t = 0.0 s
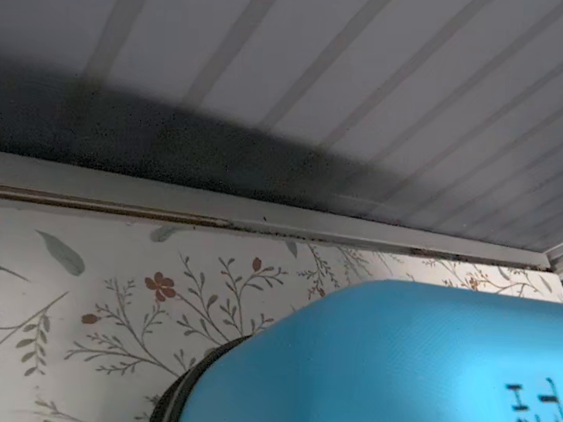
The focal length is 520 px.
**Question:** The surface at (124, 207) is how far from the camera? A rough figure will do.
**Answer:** 35 centimeters.

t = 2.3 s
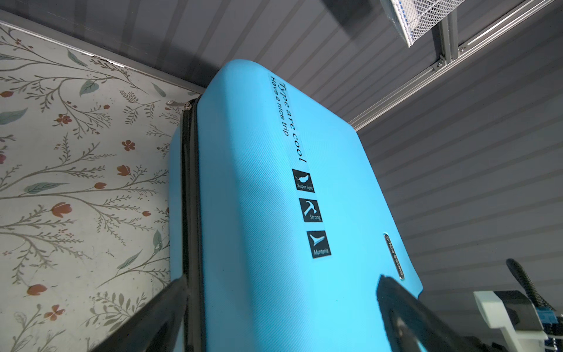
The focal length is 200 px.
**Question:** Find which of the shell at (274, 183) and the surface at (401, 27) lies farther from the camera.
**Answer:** The surface at (401, 27).

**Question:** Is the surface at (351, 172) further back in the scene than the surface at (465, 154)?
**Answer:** Nope.

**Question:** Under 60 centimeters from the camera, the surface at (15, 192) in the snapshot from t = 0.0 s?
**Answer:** Yep.

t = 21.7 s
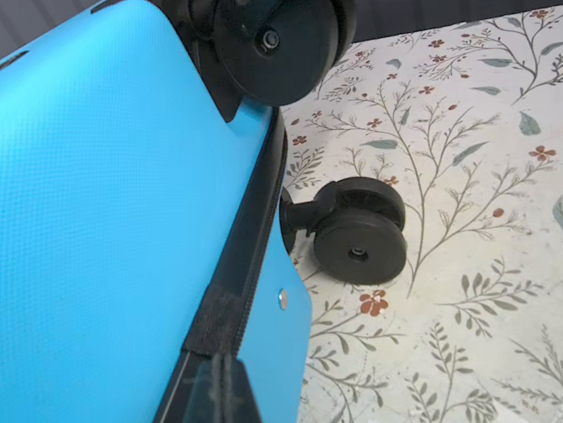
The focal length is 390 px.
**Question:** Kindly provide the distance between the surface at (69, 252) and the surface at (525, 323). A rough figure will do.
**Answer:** 24 centimeters.

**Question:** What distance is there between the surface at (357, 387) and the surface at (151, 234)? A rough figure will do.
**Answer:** 17 centimeters.

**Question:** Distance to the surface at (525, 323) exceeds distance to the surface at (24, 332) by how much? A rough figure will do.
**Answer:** 16 centimeters.

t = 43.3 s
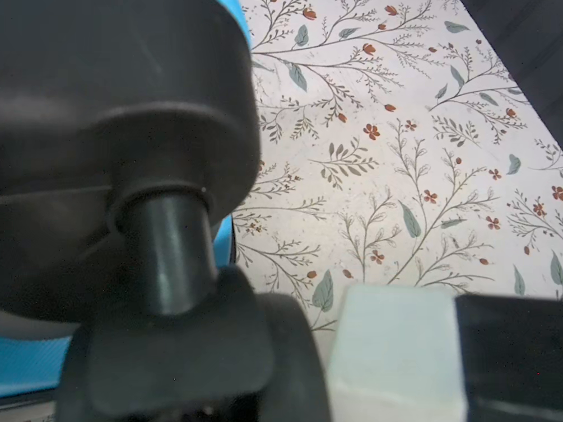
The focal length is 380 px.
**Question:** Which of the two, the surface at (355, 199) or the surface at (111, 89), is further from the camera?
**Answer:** The surface at (355, 199).

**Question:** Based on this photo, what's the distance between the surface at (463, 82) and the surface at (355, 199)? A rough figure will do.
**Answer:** 21 centimeters.

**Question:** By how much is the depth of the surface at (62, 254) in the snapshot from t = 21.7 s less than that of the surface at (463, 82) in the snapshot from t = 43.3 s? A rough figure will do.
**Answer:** 38 centimeters.

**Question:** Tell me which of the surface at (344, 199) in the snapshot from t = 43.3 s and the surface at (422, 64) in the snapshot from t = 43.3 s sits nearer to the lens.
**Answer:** The surface at (344, 199) in the snapshot from t = 43.3 s.

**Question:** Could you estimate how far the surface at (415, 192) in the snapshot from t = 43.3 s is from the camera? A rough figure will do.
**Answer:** 39 centimeters.

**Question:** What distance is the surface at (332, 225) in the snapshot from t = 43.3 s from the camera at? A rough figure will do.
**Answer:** 34 centimeters.

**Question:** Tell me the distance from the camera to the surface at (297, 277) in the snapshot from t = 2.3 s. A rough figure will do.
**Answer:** 14 centimeters.

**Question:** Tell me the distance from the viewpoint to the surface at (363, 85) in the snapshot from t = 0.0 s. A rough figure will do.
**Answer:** 36 centimeters.

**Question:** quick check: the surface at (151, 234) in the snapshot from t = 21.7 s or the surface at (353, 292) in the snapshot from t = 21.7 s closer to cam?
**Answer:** The surface at (151, 234) in the snapshot from t = 21.7 s.

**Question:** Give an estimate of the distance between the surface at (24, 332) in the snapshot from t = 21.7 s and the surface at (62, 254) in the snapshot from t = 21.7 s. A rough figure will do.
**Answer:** 2 centimeters.

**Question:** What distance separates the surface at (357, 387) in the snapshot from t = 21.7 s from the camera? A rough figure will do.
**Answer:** 24 centimeters.

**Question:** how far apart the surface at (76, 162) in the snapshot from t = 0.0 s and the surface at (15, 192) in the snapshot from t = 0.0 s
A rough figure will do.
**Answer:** 5 centimeters.

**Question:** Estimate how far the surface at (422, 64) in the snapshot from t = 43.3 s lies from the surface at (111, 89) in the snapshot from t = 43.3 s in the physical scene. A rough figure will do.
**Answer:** 47 centimeters.

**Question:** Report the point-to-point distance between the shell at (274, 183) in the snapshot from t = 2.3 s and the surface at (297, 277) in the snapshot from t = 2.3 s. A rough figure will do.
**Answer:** 7 centimeters.

